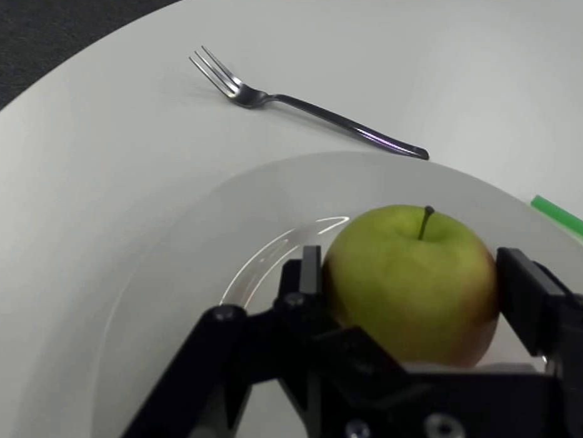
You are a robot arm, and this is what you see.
The offset in depth of the spot at pixel (x=515, y=102) relative to the spot at pixel (x=410, y=286) is 250mm.
The actual distance between the spot at pixel (x=459, y=277) and the apple at pixel (x=412, y=291) is close to 18mm.
From where the picture was taken, the apple at pixel (x=412, y=291) is about 135mm away.
From the spot at pixel (x=447, y=40) to the spot at pixel (x=461, y=30) it is 43mm.
In this image, the depth of the spot at pixel (x=459, y=277) is roughly 138mm.
The distance between the lens and the spot at pixel (x=441, y=383) is 83mm.
The estimated depth of the spot at pixel (x=458, y=65) from the camera is 421mm.
